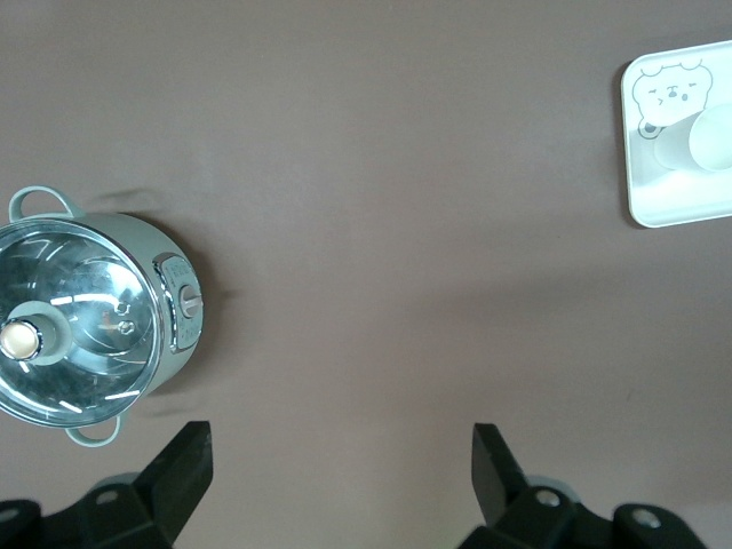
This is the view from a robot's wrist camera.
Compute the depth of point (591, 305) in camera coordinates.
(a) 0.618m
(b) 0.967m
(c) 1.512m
a
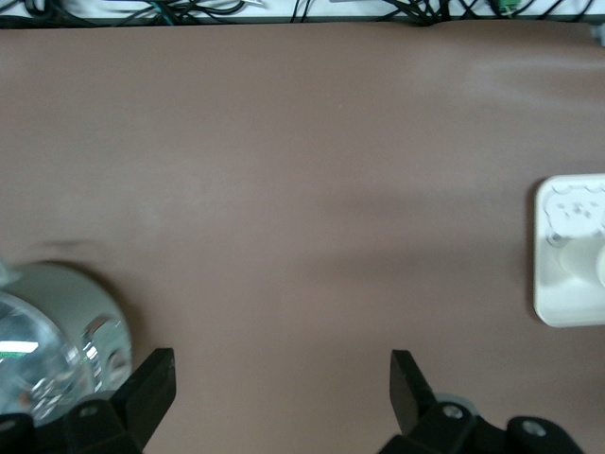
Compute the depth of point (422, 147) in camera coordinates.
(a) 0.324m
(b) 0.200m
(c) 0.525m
c
